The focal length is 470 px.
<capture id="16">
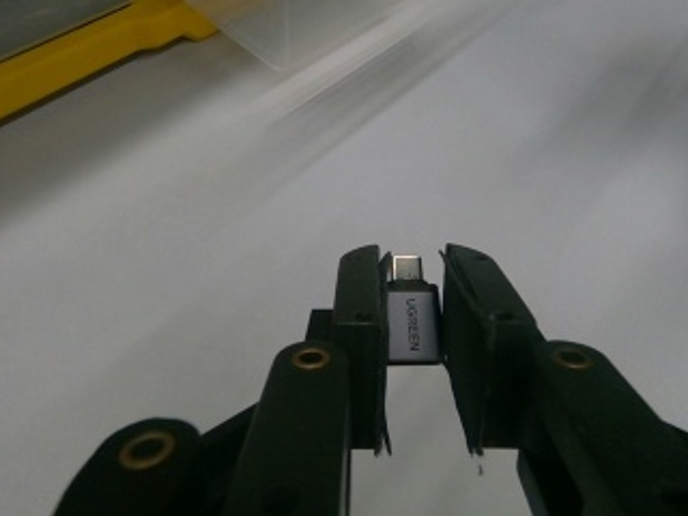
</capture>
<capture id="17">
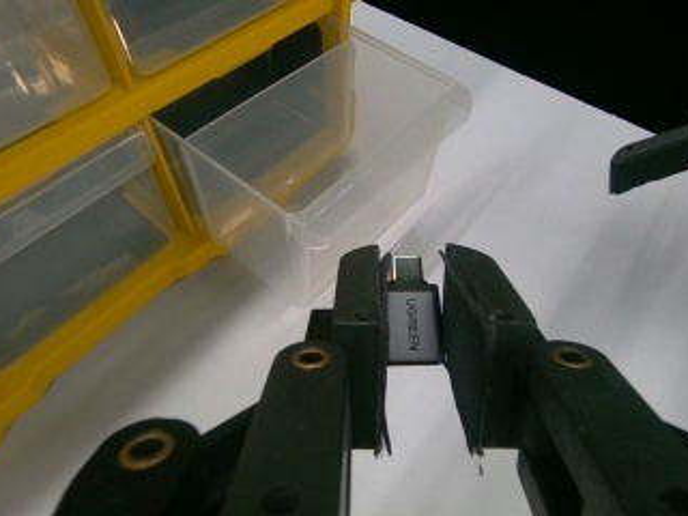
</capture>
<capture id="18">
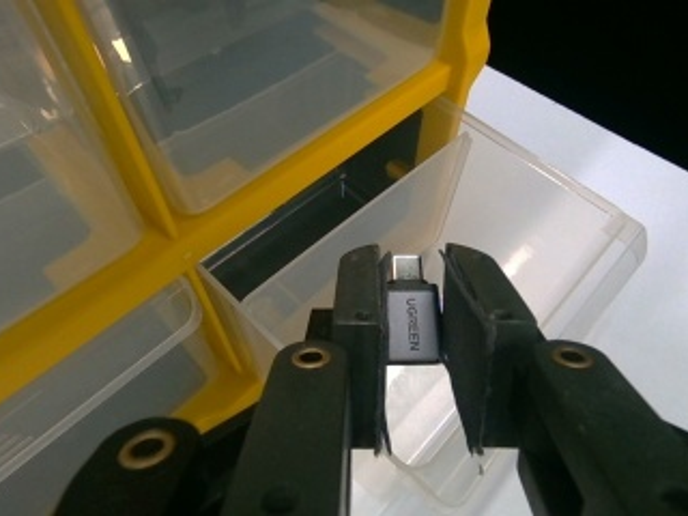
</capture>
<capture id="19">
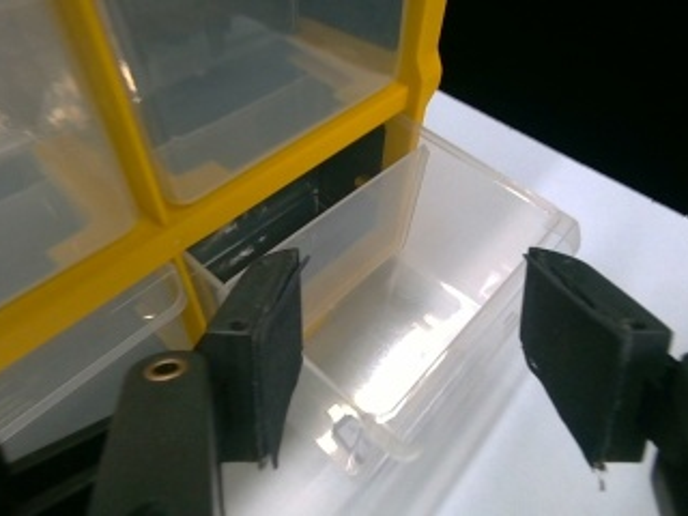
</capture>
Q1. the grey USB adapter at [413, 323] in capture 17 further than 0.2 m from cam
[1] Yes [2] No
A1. 2

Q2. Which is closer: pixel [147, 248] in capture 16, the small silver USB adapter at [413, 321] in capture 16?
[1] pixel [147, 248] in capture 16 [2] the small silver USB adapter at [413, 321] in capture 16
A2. 2

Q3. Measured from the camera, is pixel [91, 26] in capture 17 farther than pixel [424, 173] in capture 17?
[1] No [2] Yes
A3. 1

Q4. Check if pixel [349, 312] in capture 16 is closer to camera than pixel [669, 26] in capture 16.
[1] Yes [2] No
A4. 1

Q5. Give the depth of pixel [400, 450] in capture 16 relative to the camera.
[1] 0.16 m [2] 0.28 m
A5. 1

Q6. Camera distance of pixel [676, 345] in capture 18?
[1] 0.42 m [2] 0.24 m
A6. 2

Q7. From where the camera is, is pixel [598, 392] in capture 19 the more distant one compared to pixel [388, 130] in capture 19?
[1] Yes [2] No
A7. 2

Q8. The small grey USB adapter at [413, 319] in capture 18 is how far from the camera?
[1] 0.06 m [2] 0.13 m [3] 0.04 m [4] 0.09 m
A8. 4

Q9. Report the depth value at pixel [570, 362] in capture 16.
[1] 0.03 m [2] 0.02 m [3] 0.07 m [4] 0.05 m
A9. 3

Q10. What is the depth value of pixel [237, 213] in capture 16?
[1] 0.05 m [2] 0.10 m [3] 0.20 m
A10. 3

